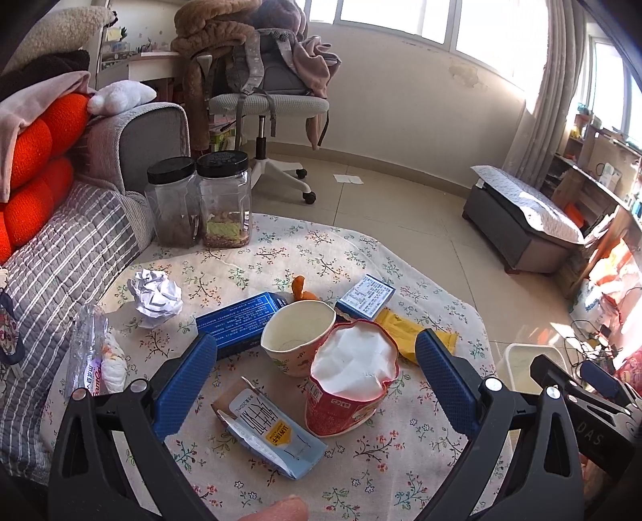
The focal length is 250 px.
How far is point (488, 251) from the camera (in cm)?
107.8
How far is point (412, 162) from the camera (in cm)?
159.9
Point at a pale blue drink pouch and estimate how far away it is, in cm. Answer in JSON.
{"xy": [269, 433], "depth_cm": 20.2}
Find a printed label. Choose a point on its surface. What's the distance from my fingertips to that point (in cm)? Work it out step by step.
Where the fingertips would meet: pixel (315, 330), depth ~ 13.1 cm
Printed label: pixel (366, 295), depth ~ 36.7 cm
Forward = object depth - fingertip depth = 36.7 - 13.1 = 23.6 cm
Right of the fingertips ~ 7.6 cm
Down from the fingertips ~ 1.0 cm
Total distance = sqrt(forward**2 + right**2 + down**2) = sqrt(23.6**2 + 7.6**2 + 1.0**2) = 24.8 cm
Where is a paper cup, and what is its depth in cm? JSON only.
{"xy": [295, 340], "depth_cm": 24.2}
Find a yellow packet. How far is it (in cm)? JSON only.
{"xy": [405, 336], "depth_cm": 32.5}
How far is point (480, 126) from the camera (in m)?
1.26
